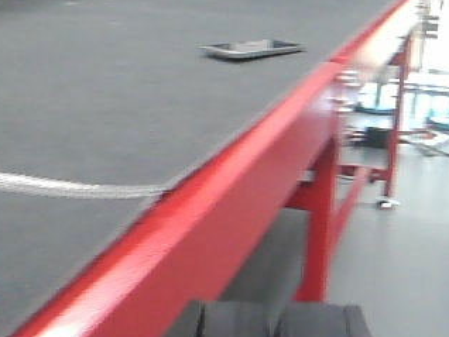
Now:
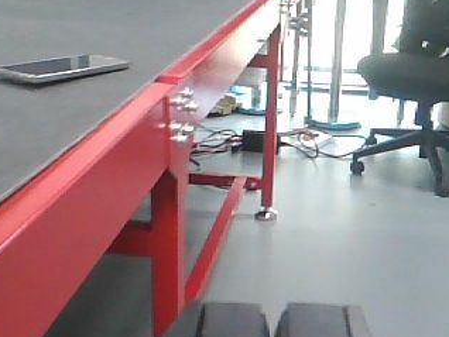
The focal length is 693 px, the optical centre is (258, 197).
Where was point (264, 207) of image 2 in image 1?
[384, 198]
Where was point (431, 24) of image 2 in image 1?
out of view
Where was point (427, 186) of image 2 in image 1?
out of view
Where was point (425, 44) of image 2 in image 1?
out of view
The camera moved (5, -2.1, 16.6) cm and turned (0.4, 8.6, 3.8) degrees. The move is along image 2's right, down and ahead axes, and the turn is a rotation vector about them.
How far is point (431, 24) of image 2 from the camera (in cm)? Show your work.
Same point in image 1: out of view, so can't triangulate
Estimated depth: about 307.7 cm
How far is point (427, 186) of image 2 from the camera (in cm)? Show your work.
Same point in image 1: out of view, so can't triangulate
Estimated depth: about 286.4 cm
